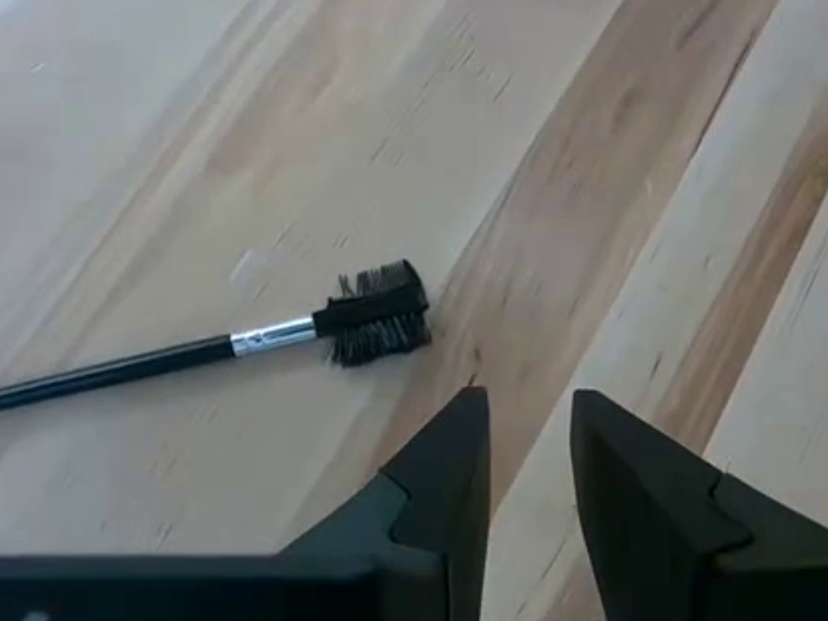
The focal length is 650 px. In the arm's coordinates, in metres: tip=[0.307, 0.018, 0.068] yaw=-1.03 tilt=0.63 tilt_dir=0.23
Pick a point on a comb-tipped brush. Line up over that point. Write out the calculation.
Comb-tipped brush: at (139, 367)
Where the gripper would land: (468, 442)
Gap right in the image ~ -0.081 m
Gap up in the image ~ 0.017 m
Image right, in the arm's axes = (cos(yaw), sin(yaw)) = (cos(-1.03), sin(-1.03)) = (0.515, -0.857)
Image up, in the arm's axes = (-sin(yaw), cos(yaw)) = (0.857, 0.515)
Move = gap right * image right + gap up * image up = -0.081 * (0.515, -0.857) + 0.017 * (0.857, 0.515) = (-0.027, 0.078) m
Goal = tip + move = (0.307, 0.018) + (-0.027, 0.078) = (0.280, 0.096) m
Length of the move = sqrt((-0.027)**2 + 0.078**2) = 0.083 m
Lined up before the move (within 0.02 m)? 0.083 >= 0.02, so no
